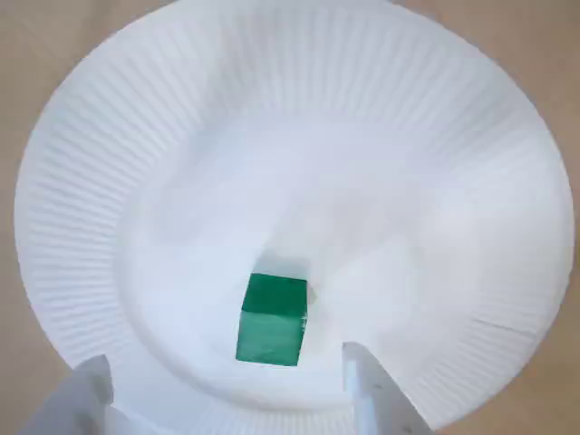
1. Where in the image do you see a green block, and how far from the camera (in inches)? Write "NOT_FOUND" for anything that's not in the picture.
(x=273, y=319), 4.2 inches
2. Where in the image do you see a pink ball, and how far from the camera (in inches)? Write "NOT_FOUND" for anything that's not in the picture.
NOT_FOUND
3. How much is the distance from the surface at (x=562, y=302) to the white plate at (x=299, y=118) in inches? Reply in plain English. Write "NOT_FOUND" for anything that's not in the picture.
It comes to 5.4 inches.
